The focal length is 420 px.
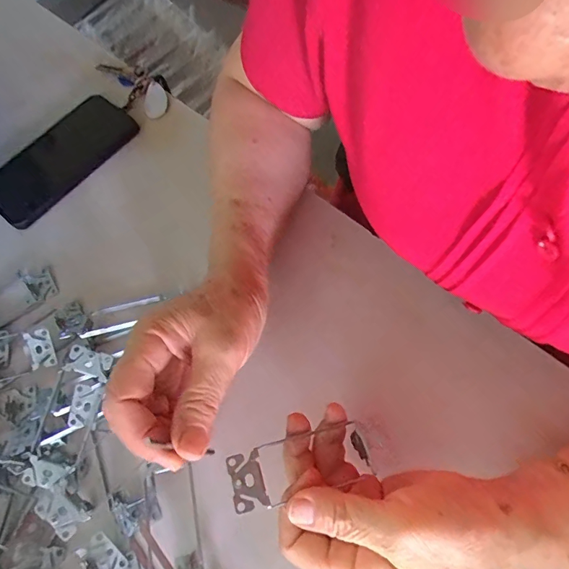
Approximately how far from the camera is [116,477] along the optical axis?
31.9 cm

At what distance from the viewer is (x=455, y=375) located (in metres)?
0.371

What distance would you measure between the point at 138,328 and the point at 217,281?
0.194 ft

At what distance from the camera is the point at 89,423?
0.323 meters

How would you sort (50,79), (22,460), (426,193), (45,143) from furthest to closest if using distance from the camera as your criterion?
(50,79), (45,143), (22,460), (426,193)

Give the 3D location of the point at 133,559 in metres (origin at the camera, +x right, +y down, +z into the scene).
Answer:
(-0.111, 0.203, 0.308)

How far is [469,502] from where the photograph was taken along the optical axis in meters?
0.241

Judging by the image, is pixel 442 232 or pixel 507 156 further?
pixel 442 232

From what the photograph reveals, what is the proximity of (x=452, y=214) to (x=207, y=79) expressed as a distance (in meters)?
0.824

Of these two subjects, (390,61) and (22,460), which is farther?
(22,460)

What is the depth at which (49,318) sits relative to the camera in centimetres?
38.4

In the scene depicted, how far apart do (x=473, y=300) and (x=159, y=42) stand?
94.3cm

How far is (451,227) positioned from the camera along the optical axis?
262 millimetres

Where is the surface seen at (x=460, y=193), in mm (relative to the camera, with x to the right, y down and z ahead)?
(106, -55, 251)

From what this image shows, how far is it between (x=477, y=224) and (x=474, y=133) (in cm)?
5.2

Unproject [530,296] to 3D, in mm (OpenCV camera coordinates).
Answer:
(148, 7, 252)

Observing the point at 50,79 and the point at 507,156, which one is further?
the point at 50,79

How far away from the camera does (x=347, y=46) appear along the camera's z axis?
9.76 inches

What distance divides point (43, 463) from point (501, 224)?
1.173 feet

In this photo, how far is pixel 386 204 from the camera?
0.921 ft

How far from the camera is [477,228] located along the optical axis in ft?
0.829

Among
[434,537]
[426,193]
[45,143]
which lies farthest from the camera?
[45,143]

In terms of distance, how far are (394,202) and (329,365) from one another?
0.164 metres
